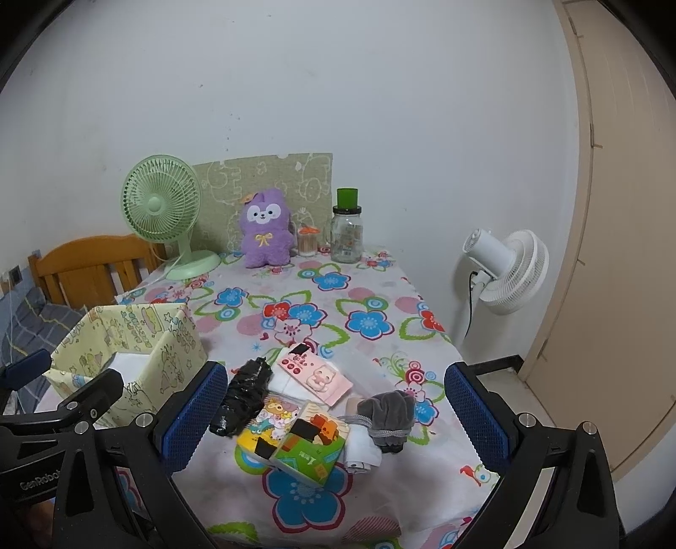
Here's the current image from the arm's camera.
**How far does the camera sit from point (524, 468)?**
It's roughly 43 mm from the lens.

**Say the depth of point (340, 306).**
About 486 mm.

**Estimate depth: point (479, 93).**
It's roughly 577 mm from the lens.

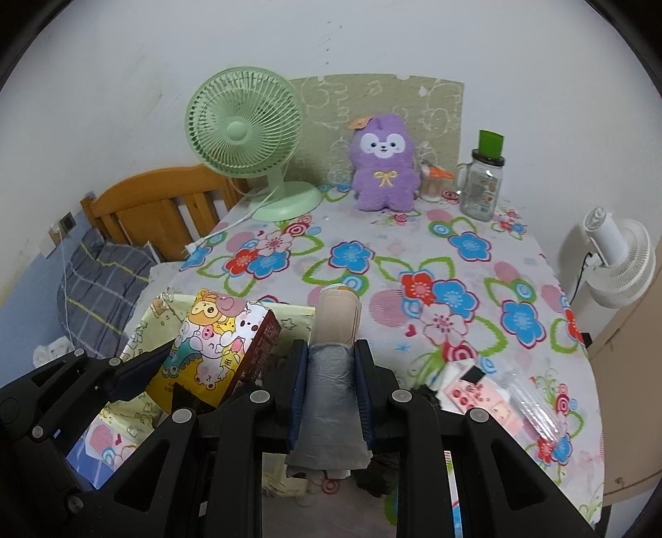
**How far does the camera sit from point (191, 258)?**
It's roughly 463 mm from the lens.

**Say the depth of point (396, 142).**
About 453 mm.

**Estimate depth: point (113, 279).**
It's roughly 694 mm from the lens.

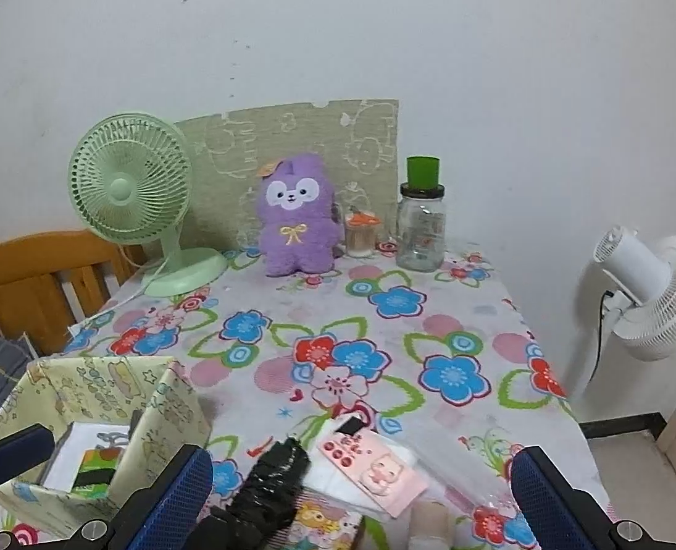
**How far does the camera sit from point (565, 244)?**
It's roughly 741 mm from the lens.

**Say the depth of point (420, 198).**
About 581 mm.

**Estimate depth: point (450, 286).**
It's roughly 587 mm from the lens.

